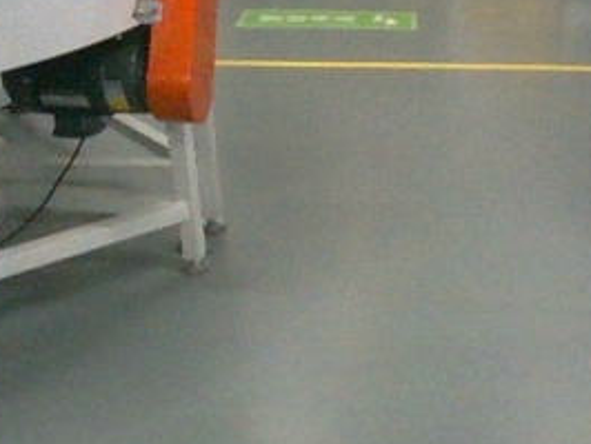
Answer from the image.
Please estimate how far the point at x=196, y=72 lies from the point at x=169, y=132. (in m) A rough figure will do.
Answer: 0.2 m
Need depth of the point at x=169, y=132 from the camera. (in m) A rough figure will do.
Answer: 1.9 m
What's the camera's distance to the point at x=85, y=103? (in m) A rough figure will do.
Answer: 1.8 m
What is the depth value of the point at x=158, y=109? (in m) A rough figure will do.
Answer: 1.7 m
